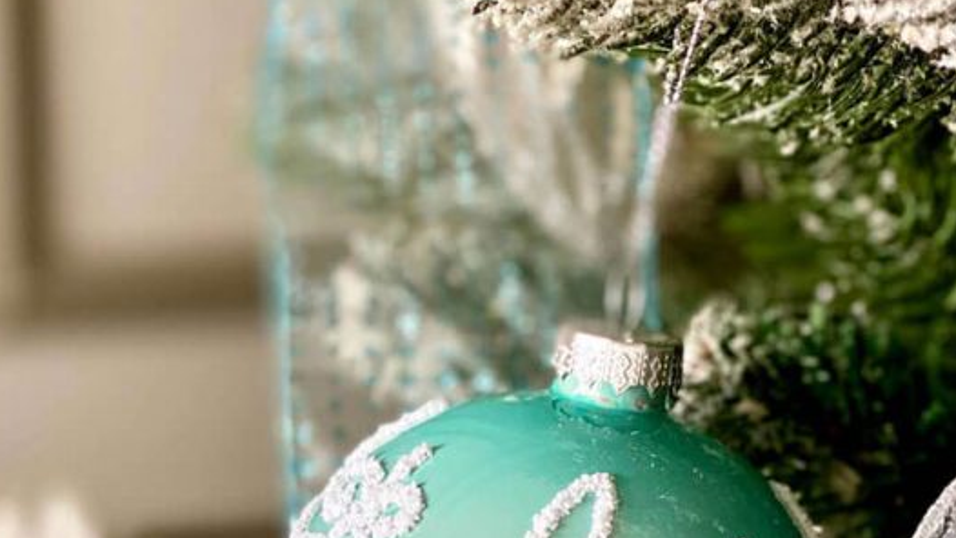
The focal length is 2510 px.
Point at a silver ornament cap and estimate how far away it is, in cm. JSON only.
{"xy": [618, 369], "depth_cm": 34.6}
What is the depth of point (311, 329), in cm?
47.2
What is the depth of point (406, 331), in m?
0.48
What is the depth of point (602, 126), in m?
0.52
